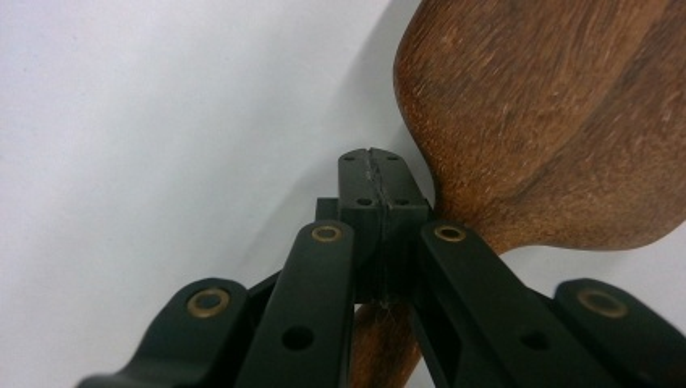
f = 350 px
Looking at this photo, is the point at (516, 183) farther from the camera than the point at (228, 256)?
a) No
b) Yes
a
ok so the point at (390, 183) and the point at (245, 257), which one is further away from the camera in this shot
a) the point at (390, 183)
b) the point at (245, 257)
b
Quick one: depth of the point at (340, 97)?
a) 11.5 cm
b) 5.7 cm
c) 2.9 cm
a
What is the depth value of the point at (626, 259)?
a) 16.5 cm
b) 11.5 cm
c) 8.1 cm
b
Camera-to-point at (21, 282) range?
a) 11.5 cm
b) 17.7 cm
a
